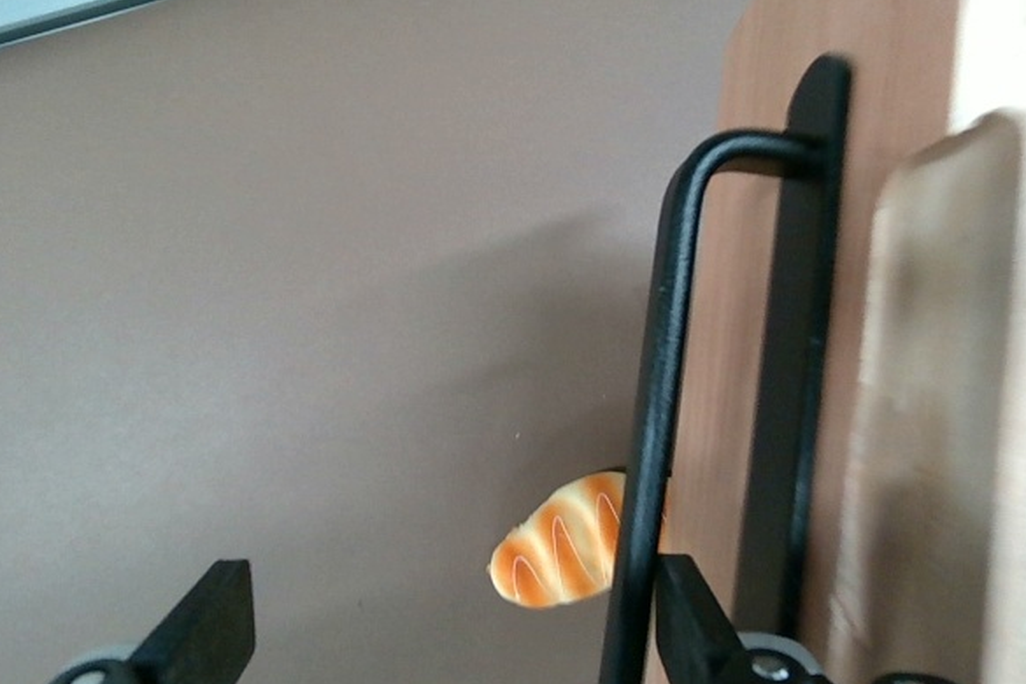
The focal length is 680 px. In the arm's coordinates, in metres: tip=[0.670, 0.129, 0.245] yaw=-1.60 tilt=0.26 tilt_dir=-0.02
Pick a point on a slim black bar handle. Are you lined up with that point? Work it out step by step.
Slim black bar handle: at (786, 155)
Where the gripper would land: (477, 443)
Gap right in the picture ≈ 0.083 m
Gap up in the picture ≈ 0.090 m
Picture right, in the arm's axes = (cos(yaw), sin(yaw)) = (cos(-1.60), sin(-1.60)) = (-0.029, -1.000)
Picture up, in the arm's axes = (-sin(yaw), cos(yaw)) = (1.000, -0.029)
Move = gap right * picture right + gap up * picture up = 0.083 * (-0.029, -1.000) + 0.090 * (1.000, -0.029) = (0.088, -0.086) m
Goal = tip + move = (0.670, 0.129) + (0.088, -0.086) = (0.758, 0.043) m
Distance to move = sqrt(0.088^2 + (-0.086)^2) = 0.123 m
Lined up (within 0.02 m)? 0.123 >= 0.02, so no
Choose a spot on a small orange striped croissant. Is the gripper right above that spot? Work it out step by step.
Small orange striped croissant: at (553, 562)
Where the gripper would land: (477, 443)
Gap right in the picture ≈ 0.042 m
Gap up in the picture ≈ -0.062 m
Picture right, in the arm's axes = (cos(yaw), sin(yaw)) = (cos(-1.60), sin(-1.60)) = (-0.029, -1.000)
Picture up, in the arm's axes = (-sin(yaw), cos(yaw)) = (1.000, -0.029)
Move = gap right * picture right + gap up * picture up = 0.042 * (-0.029, -1.000) + (-0.062) * (1.000, -0.029) = (-0.063, -0.040) m
Goal = tip + move = (0.670, 0.129) + (-0.063, -0.040) = (0.607, 0.089) m
Distance to move = sqrt((-0.063)^2 + (-0.040)^2) = 0.075 m
Lined up (within 0.02 m)? 0.075 >= 0.02, so no
